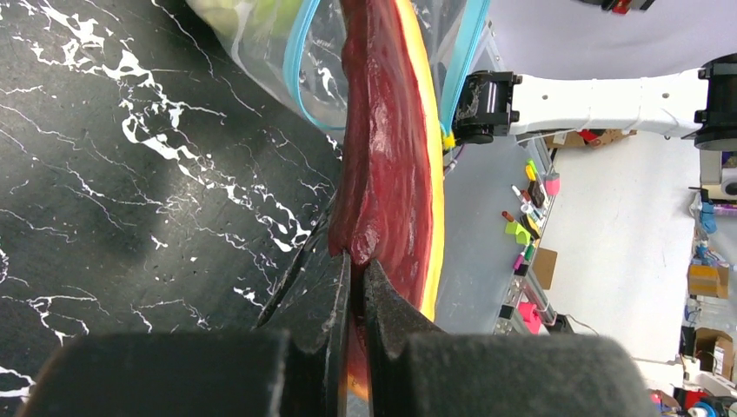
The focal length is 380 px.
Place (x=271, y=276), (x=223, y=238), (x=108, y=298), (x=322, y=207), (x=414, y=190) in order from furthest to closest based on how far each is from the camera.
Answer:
1. (x=322, y=207)
2. (x=271, y=276)
3. (x=223, y=238)
4. (x=108, y=298)
5. (x=414, y=190)

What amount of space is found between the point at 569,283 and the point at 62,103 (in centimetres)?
256.5

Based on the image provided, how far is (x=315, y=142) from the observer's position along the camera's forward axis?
44.3 cm

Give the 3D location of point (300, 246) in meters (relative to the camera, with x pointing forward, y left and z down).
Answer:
(0.435, 0.071, 0.039)

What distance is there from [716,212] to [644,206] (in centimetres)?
39.4

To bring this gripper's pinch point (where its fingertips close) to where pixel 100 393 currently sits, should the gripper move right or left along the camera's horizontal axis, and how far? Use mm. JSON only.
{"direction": "left", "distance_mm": 20}

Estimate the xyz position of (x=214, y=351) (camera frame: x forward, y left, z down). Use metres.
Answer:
(0.033, 0.013, 0.012)

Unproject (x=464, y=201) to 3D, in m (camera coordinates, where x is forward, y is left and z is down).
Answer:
(0.681, -0.186, -0.018)

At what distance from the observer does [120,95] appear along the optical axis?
0.302 meters

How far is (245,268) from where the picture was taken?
38.8 centimetres

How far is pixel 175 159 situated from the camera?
335 millimetres

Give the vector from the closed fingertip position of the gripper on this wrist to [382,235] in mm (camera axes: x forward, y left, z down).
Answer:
(4, -10, -9)

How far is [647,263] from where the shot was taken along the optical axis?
6.997 ft

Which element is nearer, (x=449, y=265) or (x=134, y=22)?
(x=134, y=22)

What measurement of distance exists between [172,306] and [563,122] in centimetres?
46.7

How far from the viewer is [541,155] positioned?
0.929 m

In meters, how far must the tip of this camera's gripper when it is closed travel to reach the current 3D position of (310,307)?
0.062

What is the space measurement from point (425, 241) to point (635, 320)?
242.5cm

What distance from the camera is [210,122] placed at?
356 millimetres

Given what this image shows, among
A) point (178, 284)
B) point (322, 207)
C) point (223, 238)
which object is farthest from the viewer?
point (322, 207)

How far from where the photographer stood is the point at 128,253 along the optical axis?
0.313 m

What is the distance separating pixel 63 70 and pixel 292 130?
0.670ft

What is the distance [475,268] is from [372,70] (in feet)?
2.043

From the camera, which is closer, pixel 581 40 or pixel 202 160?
pixel 202 160

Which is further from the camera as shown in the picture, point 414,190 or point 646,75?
point 646,75

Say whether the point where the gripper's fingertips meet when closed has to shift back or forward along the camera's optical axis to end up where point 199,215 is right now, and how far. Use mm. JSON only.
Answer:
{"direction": "forward", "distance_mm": 203}

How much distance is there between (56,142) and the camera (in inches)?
10.85
